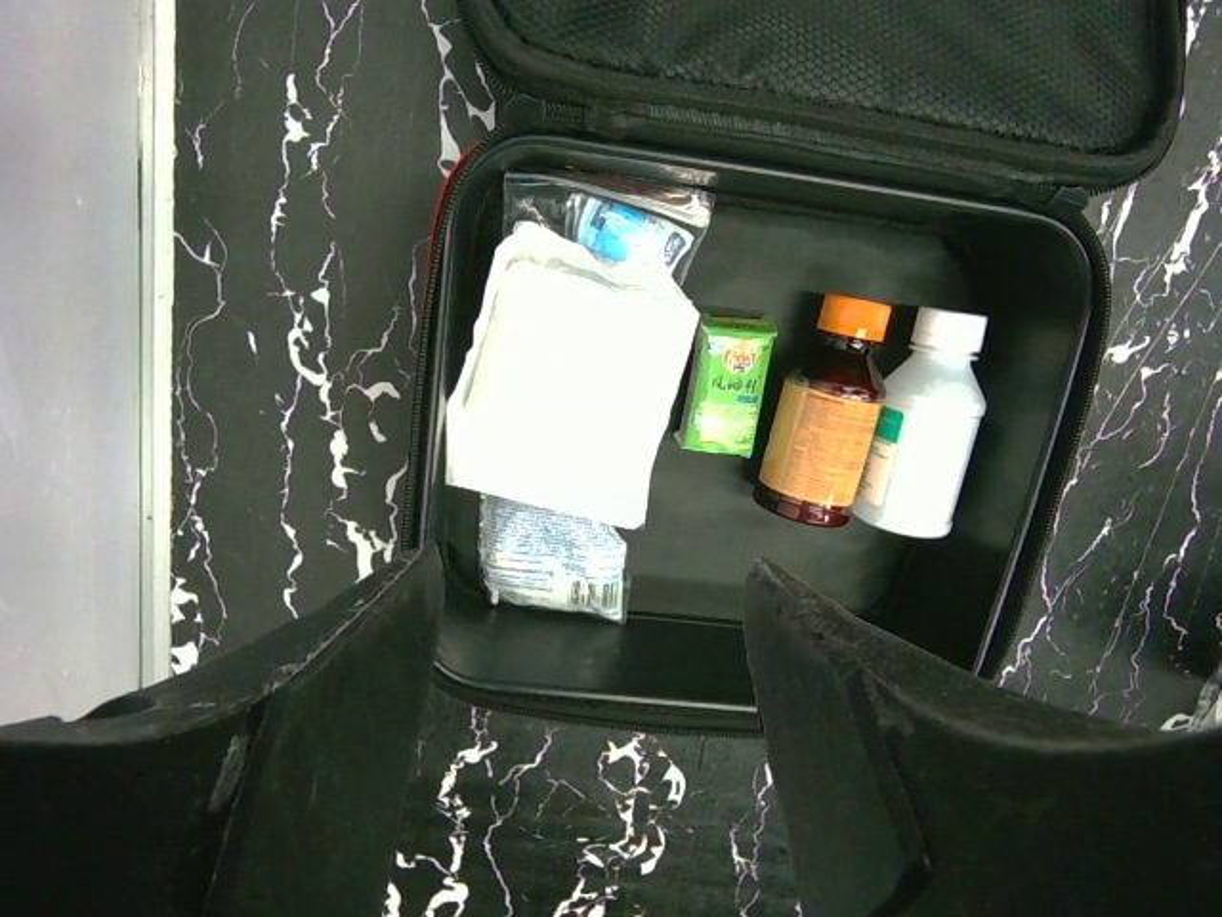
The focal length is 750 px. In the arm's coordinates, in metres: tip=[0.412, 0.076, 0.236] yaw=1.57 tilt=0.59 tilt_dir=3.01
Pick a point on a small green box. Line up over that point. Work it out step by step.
Small green box: pixel (726, 383)
Going straight down, the gripper lands at: (560, 396)
Error right in the picture ≈ 0.074 m
Error up in the picture ≈ 0.001 m
Picture right, in the arm's axes = (cos(yaw), sin(yaw)) = (cos(1.57), sin(1.57)) = (0.001, 1.000)
Picture up, in the arm's axes = (-sin(yaw), cos(yaw)) = (-1.000, 0.001)
Move = error right × picture right + error up × picture up = 0.074 × (0.001, 1.000) + 0.001 × (-1.000, 0.001) = (-0.001, 0.074) m
Goal = tip + move = (0.412, 0.076) + (-0.001, 0.074) = (0.411, 0.150) m
Length of the move = √((-0.001)² + 0.074²) = 0.074 m
Already lined up (within 0.02 m)? 0.074 ≥ 0.02, so no
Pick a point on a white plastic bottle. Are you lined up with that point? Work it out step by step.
White plastic bottle: pixel (927, 430)
Going straight down, the gripper lands at: (560, 396)
Error right in the picture ≈ 0.159 m
Error up in the picture ≈ -0.018 m
Picture right, in the arm's axes = (cos(yaw), sin(yaw)) = (cos(1.57), sin(1.57)) = (0.001, 1.000)
Picture up, in the arm's axes = (-sin(yaw), cos(yaw)) = (-1.000, 0.001)
Move = error right × picture right + error up × picture up = 0.159 × (0.001, 1.000) + (-0.018) × (-1.000, 0.001) = (0.018, 0.159) m
Goal = tip + move = (0.412, 0.076) + (0.018, 0.159) = (0.430, 0.235) m
Length of the move = √(0.018² + 0.159²) = 0.160 m
Lined up (within 0.02 m)? 0.160 ≥ 0.02, so no
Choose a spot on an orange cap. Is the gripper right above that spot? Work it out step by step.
Orange cap: pixel (856, 318)
Going straight down, the gripper lands at: (560, 396)
Error right in the picture ≈ 0.126 m
Error up in the picture ≈ 0.030 m
Picture right, in the arm's axes = (cos(yaw), sin(yaw)) = (cos(1.57), sin(1.57)) = (0.001, 1.000)
Picture up, in the arm's axes = (-sin(yaw), cos(yaw)) = (-1.000, 0.001)
Move = error right × picture right + error up × picture up = 0.126 × (0.001, 1.000) + 0.030 × (-1.000, 0.001) = (-0.030, 0.126) m
Goal = tip + move = (0.412, 0.076) + (-0.030, 0.126) = (0.382, 0.202) m
Length of the move = √((-0.030)² + 0.126²) = 0.130 m
Lined up (within 0.02 m)? 0.130 ≥ 0.02, so no
